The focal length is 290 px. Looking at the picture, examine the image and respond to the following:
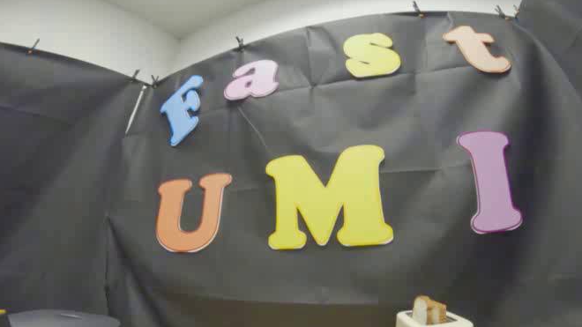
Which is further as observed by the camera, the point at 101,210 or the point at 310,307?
the point at 101,210

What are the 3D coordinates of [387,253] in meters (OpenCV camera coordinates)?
(0.257, 0.255, 0.673)

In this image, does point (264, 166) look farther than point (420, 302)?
Yes

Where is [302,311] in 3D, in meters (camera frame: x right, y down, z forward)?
(0.034, 0.463, 0.686)

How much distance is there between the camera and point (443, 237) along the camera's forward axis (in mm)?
634

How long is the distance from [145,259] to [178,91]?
87.4cm

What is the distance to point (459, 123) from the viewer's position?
73.2 centimetres

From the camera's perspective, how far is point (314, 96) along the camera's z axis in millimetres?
962

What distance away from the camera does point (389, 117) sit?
830 millimetres

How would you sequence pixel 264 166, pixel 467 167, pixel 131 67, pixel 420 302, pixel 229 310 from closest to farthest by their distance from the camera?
pixel 420 302 → pixel 467 167 → pixel 229 310 → pixel 264 166 → pixel 131 67

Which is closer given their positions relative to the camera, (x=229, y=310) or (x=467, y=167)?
(x=467, y=167)

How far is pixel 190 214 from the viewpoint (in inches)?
37.07

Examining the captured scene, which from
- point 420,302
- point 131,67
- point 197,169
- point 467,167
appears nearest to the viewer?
point 420,302

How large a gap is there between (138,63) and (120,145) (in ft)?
3.02

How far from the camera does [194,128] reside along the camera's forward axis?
3.662ft

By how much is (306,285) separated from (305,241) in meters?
0.14

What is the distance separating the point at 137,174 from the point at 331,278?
0.93 meters

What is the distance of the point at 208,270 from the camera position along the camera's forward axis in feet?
2.69

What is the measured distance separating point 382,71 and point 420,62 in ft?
0.50

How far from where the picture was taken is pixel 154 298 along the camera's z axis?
2.768ft

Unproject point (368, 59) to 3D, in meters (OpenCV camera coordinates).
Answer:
(0.275, -0.448, 0.948)

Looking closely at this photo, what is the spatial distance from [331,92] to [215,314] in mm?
924

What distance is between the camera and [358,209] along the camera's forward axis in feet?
2.45
